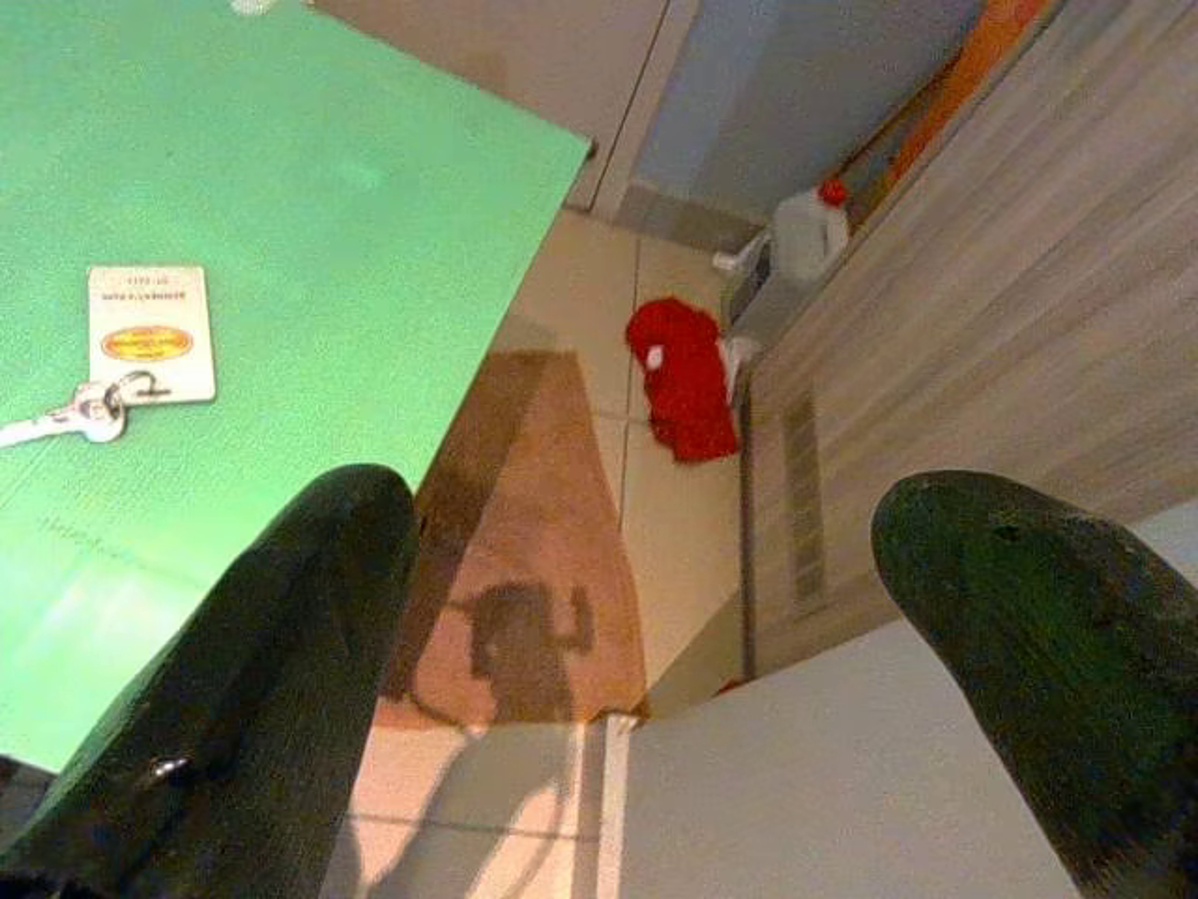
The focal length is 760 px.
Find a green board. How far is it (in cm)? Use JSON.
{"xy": [364, 205], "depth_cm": 44.0}
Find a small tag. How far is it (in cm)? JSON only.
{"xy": [146, 309], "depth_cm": 36.4}
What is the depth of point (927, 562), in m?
0.091
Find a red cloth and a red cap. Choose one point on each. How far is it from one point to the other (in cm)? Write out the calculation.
Red cloth: pixel (687, 394), depth: about 103.2 cm
Red cap: pixel (833, 191), depth: about 97.3 cm
Gap across the image: about 31.4 cm
Depth gap = 103.2 - 97.3 = 5.9 cm
Distance = sqrt(gap across the image^2 + depth gap^2) = sqrt(31.4^2 + 5.9^2) = 31.9 cm
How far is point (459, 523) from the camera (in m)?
0.916
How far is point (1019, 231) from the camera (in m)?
0.591
